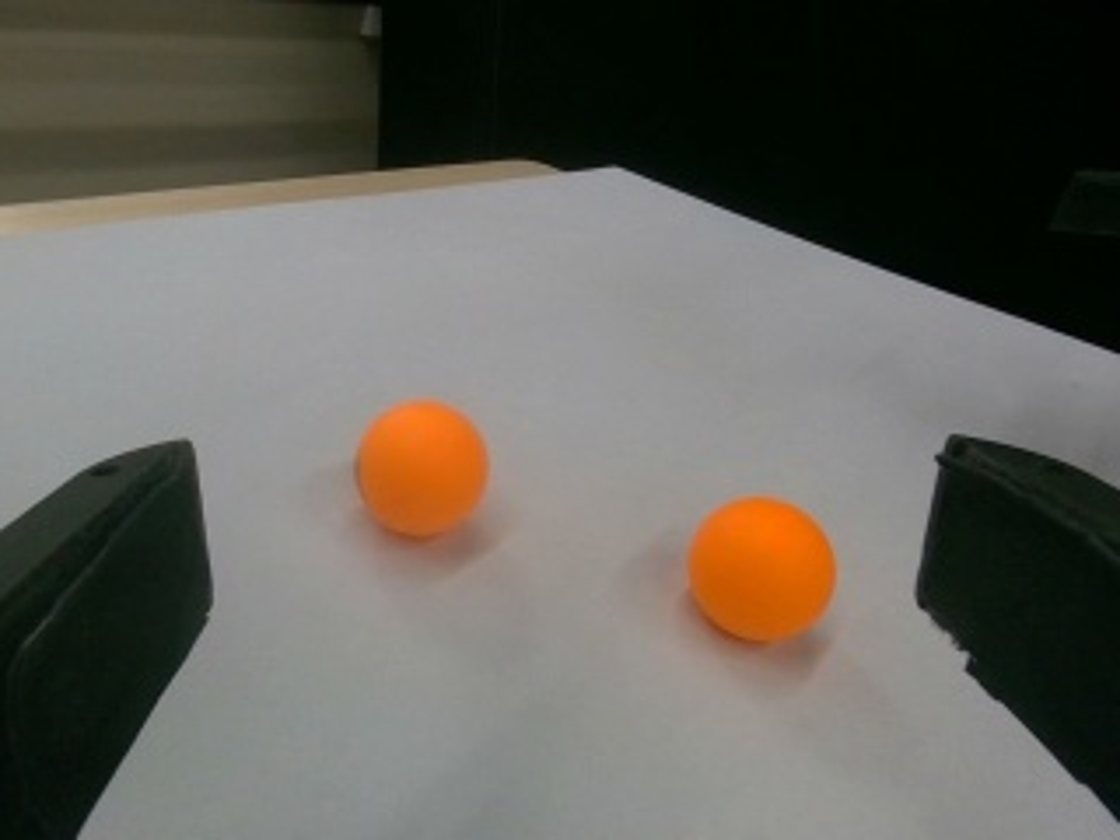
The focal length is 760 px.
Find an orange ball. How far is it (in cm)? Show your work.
Location: (761, 561)
Opposite edges: (691, 568), (834, 568)
Span in pixels = 834 - 691 = 143 px
Physical span ≈ 3.8 cm
Distance from the camera = focal length · physical span / span in pixels = 760 · 3.8 / 143 = 20.2 cm
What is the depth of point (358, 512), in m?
0.240
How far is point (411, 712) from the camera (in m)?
0.183
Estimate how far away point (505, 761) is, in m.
0.176
